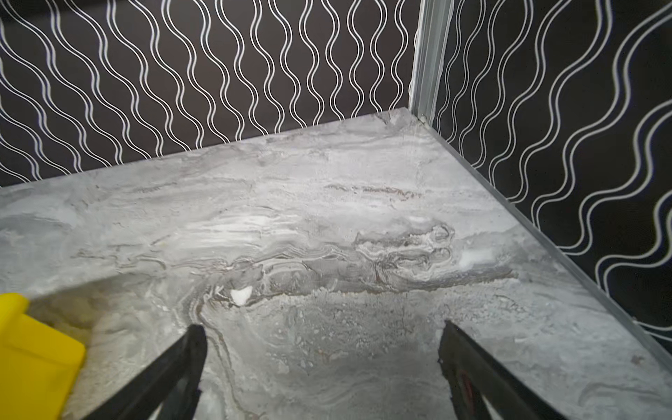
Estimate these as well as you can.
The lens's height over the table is 0.207 m.
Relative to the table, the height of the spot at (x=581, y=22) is 0.144 m.
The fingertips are 0.106 m off the table.
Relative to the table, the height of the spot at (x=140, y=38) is 0.164 m.
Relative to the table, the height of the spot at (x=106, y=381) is 0.000 m.
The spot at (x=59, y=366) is 0.021 m above the table.
